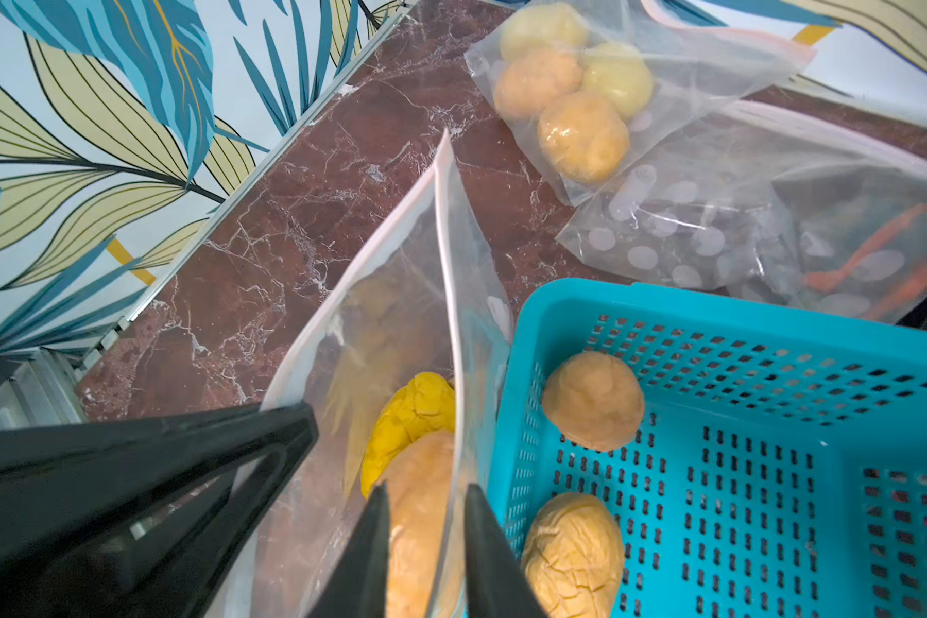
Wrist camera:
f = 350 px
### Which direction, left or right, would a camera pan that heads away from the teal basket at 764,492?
left

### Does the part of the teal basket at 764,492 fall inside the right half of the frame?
yes

